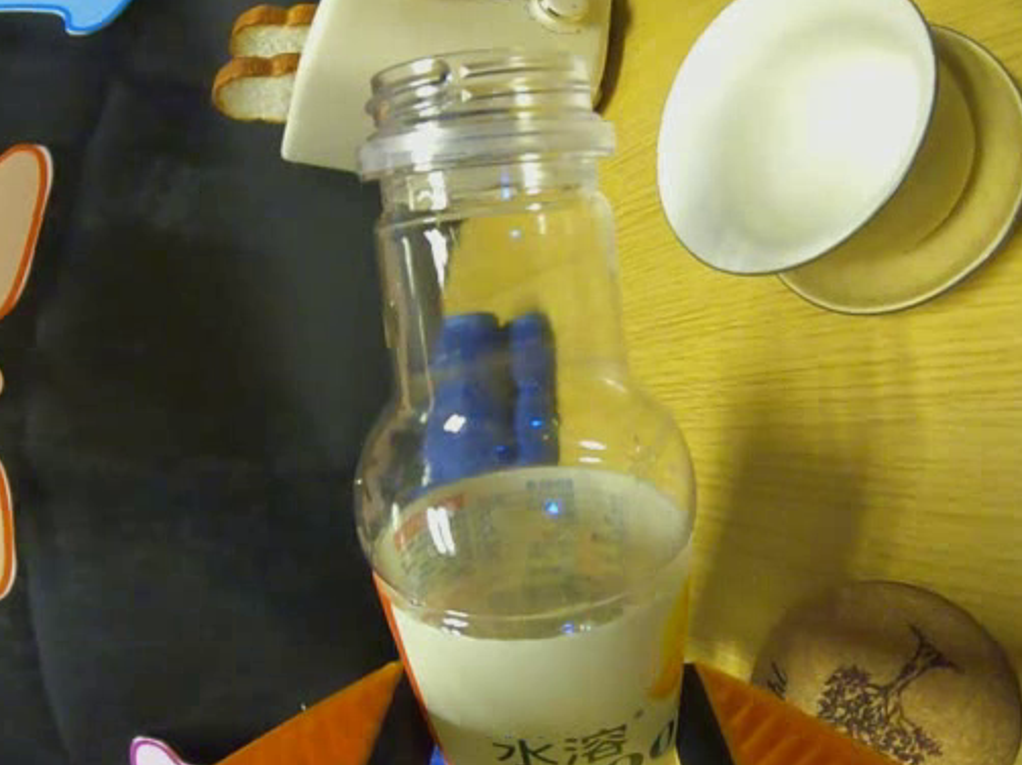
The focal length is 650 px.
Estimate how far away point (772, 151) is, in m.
0.161
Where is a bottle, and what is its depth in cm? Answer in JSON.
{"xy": [526, 464], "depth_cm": 8.9}
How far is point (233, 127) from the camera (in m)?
0.429
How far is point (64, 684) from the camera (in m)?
0.342
